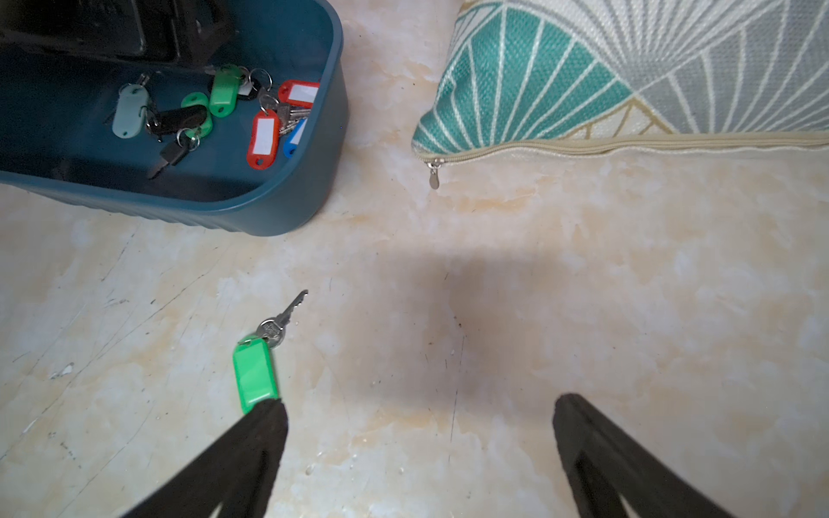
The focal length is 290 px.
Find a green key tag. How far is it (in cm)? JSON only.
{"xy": [229, 74], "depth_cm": 25.7}
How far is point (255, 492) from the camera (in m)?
0.085
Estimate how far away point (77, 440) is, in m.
0.178
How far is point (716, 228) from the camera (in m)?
0.215
